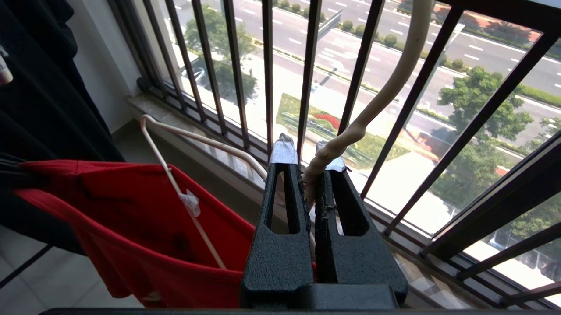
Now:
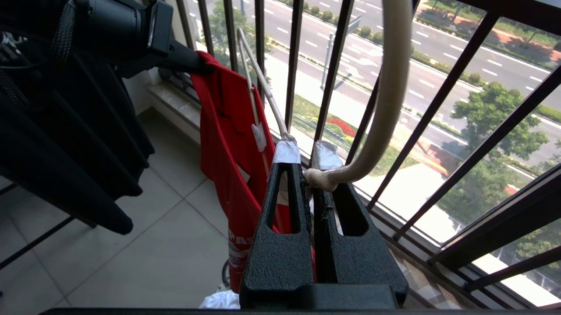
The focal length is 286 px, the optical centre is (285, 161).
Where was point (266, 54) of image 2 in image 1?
[250, 54]
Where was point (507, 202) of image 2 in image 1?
[498, 184]
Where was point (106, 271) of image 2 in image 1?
[101, 290]
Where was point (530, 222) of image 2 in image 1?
[521, 201]
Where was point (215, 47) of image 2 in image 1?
[198, 51]
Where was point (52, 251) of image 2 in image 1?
[41, 275]
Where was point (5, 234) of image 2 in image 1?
out of view
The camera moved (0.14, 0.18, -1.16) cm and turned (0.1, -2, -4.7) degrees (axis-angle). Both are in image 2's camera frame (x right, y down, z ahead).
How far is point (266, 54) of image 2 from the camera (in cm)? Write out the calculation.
In image 1: (250, 54)
Lens distortion: small
Corrected for the turn = (250, 54) rotated by (-0.1, 2, 4.7) degrees = (269, 53)
Shift in x = 269 - 266 = 3 px, too small to triangulate
Estimated depth ~ 94.3 cm
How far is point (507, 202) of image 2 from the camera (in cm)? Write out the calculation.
In image 1: (498, 184)
Lens distortion: small
Corrected for the turn = (498, 184) rotated by (-0.1, 2, 4.7) degrees = (511, 203)
Shift in x = 511 - 507 = 4 px, too small to triangulate
Estimated depth ~ 70.4 cm
